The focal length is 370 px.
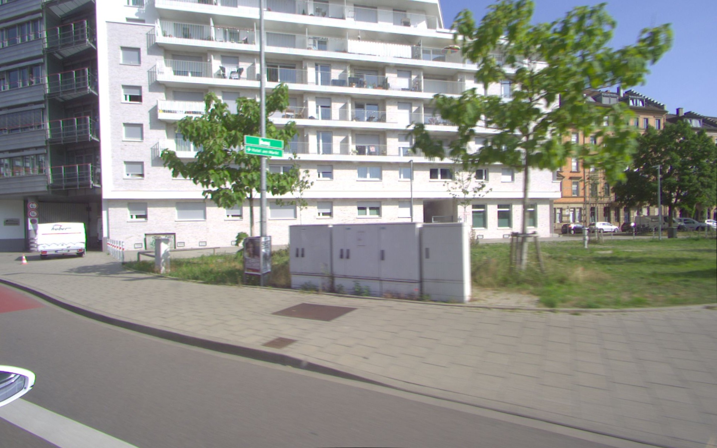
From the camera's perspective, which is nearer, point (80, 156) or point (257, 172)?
point (257, 172)

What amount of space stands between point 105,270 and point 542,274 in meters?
14.5

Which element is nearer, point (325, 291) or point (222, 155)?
point (325, 291)

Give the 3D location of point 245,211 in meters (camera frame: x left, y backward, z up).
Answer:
(9.36, -30.18, 1.53)

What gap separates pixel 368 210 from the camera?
32.8 metres

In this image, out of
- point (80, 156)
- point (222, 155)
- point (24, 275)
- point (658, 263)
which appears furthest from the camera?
point (80, 156)

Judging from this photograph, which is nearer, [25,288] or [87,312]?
[87,312]

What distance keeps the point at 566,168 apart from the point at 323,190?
24093mm

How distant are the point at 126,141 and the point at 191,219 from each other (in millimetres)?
7183

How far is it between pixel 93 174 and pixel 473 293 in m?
34.6

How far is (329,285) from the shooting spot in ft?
25.9

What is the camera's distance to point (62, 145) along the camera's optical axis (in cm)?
2896

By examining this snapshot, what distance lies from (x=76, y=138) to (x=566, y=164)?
33.3 meters

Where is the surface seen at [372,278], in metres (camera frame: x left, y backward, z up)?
(-0.27, -7.31, -0.91)

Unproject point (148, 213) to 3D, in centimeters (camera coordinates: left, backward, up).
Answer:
(1648, -2865, 129)

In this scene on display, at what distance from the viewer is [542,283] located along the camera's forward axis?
765 centimetres

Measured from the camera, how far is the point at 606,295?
6680mm

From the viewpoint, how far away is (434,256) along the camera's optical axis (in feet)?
21.8

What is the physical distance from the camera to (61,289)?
9687 mm

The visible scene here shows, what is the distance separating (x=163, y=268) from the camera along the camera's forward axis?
12140mm

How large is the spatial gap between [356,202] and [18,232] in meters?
29.8

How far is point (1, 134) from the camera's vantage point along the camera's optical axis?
29.3m

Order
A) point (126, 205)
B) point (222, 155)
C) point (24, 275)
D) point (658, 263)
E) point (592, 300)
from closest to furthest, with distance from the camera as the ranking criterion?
point (592, 300)
point (222, 155)
point (658, 263)
point (24, 275)
point (126, 205)
